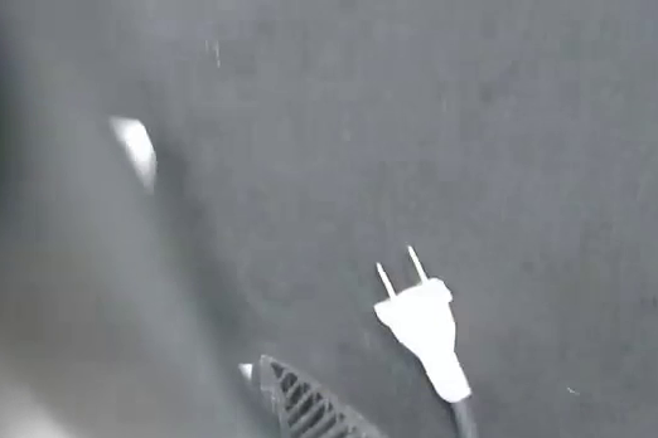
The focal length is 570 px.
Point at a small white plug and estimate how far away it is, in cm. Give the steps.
Location: (419, 315)
Edge pixels: (404, 344), (449, 309)
Apparent size = √((449 - 404)² + (344 - 309)²) = 57 px
Physical size ≈ 2.1 cm
Distance from the camera = focal length · physical size / apparent size = 570 · 2.1 / 57 = 21.0 cm
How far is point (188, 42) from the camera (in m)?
0.201
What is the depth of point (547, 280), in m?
0.211
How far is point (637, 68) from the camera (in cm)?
21.2
